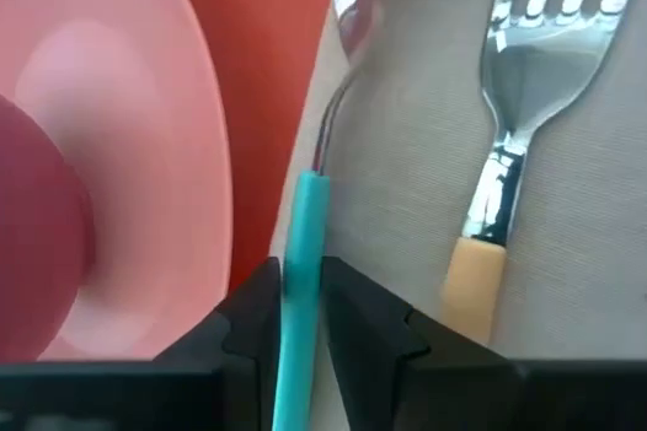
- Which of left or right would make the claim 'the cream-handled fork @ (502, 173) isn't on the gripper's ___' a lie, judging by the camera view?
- right
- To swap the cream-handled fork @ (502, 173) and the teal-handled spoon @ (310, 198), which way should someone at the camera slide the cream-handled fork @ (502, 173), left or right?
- left
